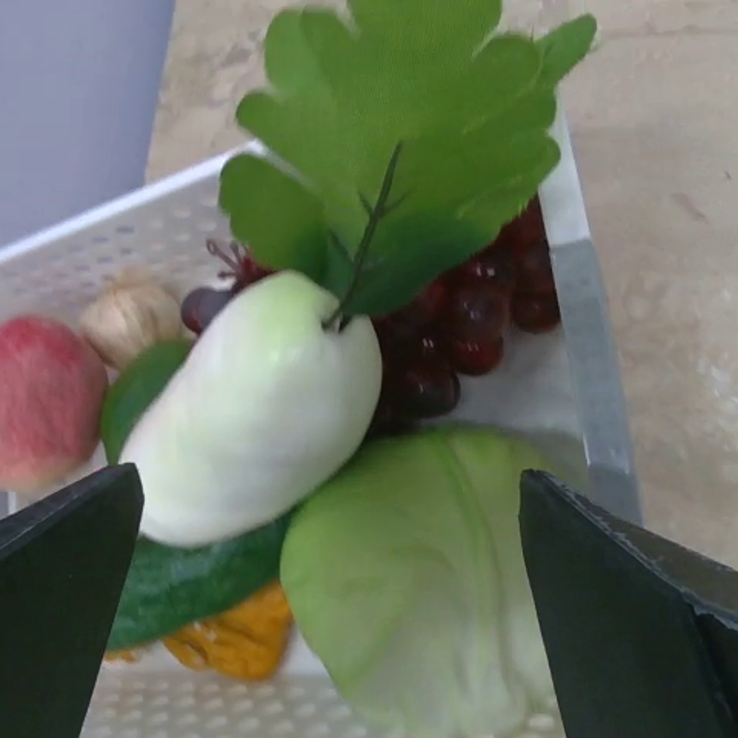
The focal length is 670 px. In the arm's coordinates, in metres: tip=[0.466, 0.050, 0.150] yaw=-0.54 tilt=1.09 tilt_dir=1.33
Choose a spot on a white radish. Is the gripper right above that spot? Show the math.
White radish: at (254, 423)
Going straight down, the gripper lands at: (417, 483)
Gap right in the picture ≈ -0.034 m
Gap up in the picture ≈ 0.016 m
Picture right, in the arm's axes = (cos(yaw), sin(yaw)) = (cos(-0.54), sin(-0.54)) = (0.858, -0.514)
Picture up, in the arm's axes = (-sin(yaw), cos(yaw)) = (0.514, 0.858)
Move = gap right * picture right + gap up * picture up = -0.034 * (0.858, -0.514) + 0.016 * (0.514, 0.858) = (-0.021, 0.031) m
New position = tip + move = (0.466, 0.050) + (-0.021, 0.031) = (0.445, 0.081) m
Length of the move = sqrt((-0.021)^2 + 0.031^2) = 0.037 m
Lined up (within 0.02 m)? 0.037 >= 0.02, so no
